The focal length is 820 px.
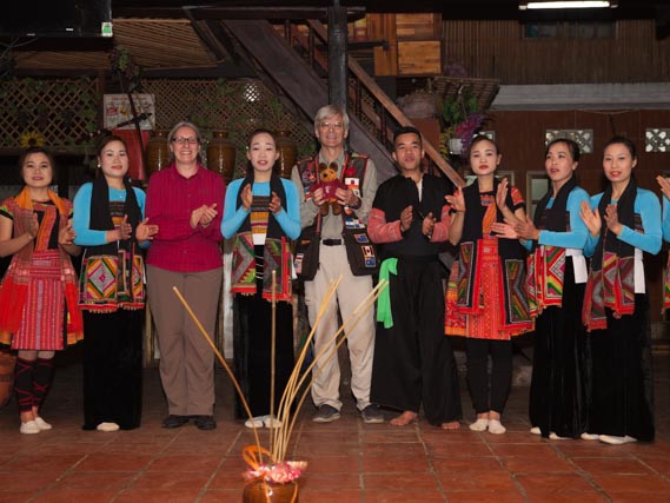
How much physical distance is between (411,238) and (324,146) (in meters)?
0.75

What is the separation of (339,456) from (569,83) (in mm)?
8472

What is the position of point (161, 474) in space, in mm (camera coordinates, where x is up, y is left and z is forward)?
(-1010, 785, 3740)

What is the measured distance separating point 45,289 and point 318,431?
1.77 m

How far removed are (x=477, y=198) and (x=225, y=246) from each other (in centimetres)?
346

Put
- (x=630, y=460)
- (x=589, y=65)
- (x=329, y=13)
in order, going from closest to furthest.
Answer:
(x=630, y=460) < (x=329, y=13) < (x=589, y=65)

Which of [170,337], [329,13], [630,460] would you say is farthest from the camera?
[329,13]

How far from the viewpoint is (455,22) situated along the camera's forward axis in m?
11.1

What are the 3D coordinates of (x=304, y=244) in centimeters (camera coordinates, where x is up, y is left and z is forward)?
(4, 18, 491)

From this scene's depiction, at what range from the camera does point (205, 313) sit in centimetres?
475

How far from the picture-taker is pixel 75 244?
4781 mm

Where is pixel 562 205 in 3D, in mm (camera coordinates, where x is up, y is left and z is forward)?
(249, -1230, 4451)

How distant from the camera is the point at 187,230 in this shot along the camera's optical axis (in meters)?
4.67

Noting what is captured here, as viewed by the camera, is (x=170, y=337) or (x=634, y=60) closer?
(x=170, y=337)

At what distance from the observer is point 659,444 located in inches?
170

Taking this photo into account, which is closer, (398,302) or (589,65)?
(398,302)

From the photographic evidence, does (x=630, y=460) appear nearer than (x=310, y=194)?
Yes

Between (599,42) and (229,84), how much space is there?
222 inches

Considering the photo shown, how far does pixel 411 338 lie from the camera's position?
486cm

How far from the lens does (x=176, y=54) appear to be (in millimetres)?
8008

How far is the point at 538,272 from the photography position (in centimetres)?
449

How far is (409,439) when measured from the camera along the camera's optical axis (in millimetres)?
4424

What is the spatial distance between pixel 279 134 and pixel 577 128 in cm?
518
